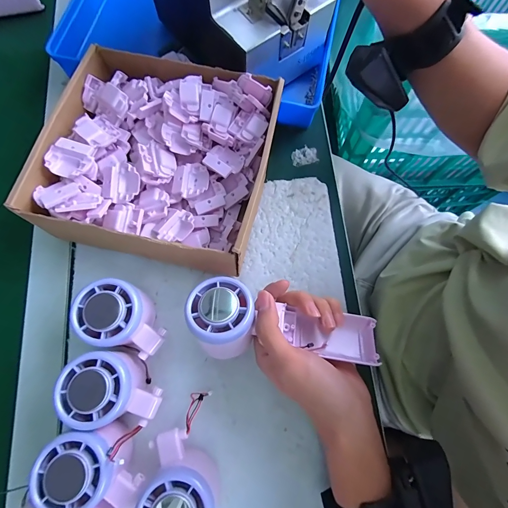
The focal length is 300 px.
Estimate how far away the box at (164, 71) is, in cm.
30.9
